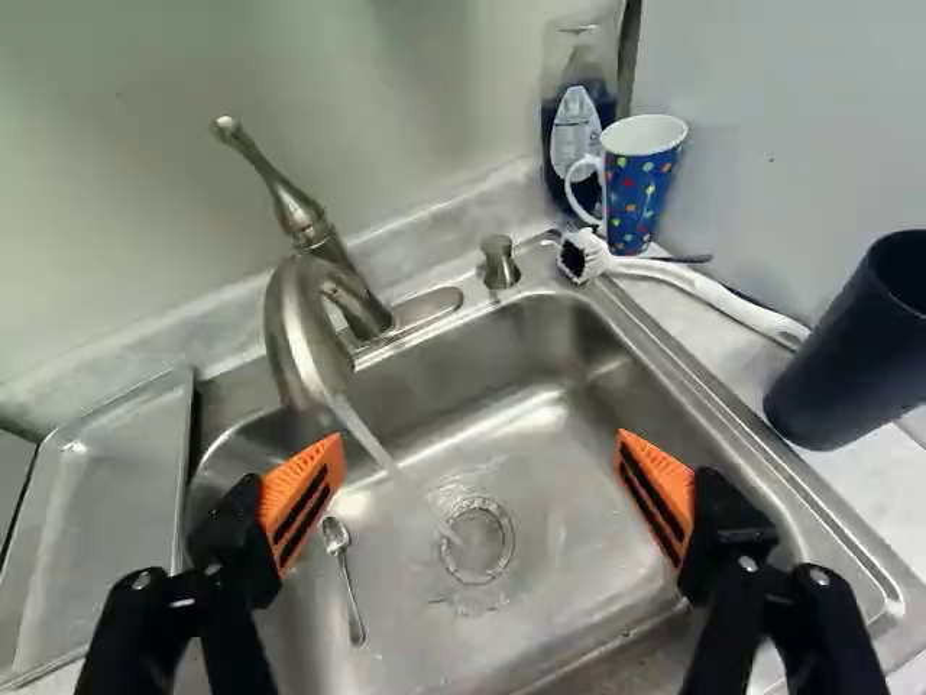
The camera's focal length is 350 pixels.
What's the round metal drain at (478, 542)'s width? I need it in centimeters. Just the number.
10.3

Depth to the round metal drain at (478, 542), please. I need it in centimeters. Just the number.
50.7

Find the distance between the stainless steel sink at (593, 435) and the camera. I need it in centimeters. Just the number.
53.7

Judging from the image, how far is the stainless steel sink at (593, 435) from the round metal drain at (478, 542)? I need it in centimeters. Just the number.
23.7

